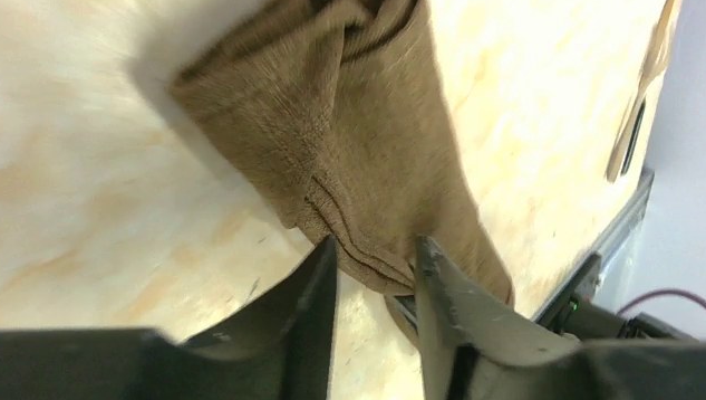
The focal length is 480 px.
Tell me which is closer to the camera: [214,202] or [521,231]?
[214,202]

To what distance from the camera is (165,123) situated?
14.2 cm

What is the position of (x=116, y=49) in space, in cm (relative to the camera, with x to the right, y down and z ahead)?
(-6.1, -3.9, 12.6)

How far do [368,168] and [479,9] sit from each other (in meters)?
0.112

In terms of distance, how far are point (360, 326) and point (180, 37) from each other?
16.9cm

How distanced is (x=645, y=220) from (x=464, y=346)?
0.792m

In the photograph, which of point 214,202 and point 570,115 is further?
point 570,115

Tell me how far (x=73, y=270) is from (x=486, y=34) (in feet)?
0.704

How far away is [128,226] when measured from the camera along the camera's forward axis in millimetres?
144

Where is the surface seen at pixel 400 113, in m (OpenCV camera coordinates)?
(0.018, -0.032, 0.178)

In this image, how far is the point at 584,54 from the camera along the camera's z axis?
356 mm

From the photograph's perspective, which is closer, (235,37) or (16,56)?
(16,56)

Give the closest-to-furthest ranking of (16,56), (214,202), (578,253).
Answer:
(16,56)
(214,202)
(578,253)

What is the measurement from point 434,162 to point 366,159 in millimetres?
40

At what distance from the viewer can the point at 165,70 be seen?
0.137m

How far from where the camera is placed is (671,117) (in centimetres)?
63.3

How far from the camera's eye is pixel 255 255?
0.604 feet

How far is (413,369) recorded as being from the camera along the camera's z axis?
314mm

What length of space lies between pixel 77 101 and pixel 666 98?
71.5cm

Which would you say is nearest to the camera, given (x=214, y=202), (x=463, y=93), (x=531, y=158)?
(x=214, y=202)

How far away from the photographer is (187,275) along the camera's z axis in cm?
16.5

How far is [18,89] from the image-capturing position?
11.4cm

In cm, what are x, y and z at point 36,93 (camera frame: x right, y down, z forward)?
(-7.5, -2.5, 11.7)
